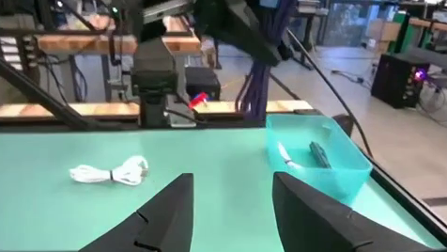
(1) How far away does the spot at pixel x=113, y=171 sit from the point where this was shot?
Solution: 17.5 in.
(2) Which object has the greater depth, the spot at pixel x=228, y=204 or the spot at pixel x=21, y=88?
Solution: The spot at pixel x=21, y=88.
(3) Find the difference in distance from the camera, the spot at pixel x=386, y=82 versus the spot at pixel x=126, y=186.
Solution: 109.0 in.
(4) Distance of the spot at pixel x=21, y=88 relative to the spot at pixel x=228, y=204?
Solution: 15.9 in.
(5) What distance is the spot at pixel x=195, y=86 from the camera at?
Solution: 76.3 in.
